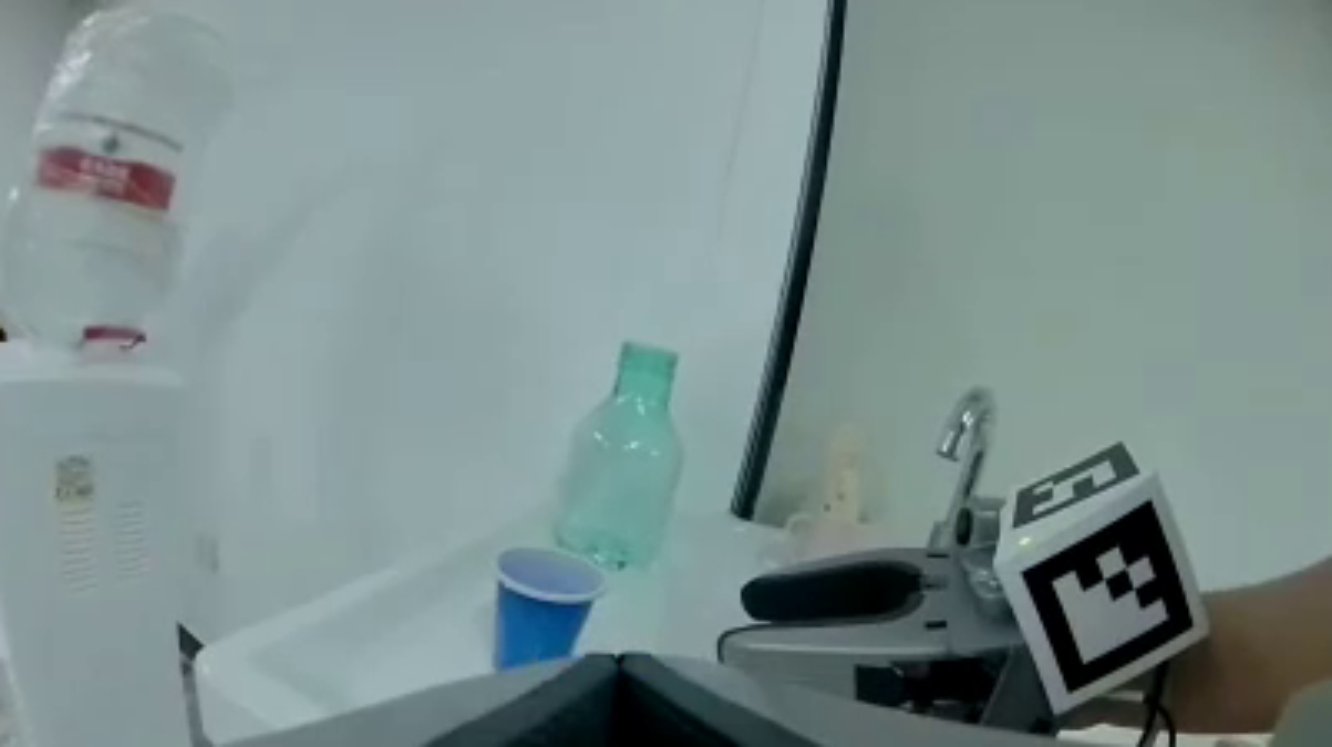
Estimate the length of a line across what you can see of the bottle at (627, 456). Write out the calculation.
Physical size ≈ 11.3 cm
Edges: (576, 444), (679, 469)
Size in pixels = √((679 − 576)² + (469 − 444)²) = 106 px
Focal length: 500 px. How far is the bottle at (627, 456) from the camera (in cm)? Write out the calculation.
Depth = focal length × physical size ÷ size in pixels = 500 × 11.3 ÷ 106 = 53.3 cm
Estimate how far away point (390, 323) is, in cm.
79.4
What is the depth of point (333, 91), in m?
0.852
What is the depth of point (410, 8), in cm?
79.7
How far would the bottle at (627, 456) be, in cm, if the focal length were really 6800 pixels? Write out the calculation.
Depth = focal length × physical size ÷ size in pixels = 6800 × 11.3 ÷ 106 = 724.9 cm
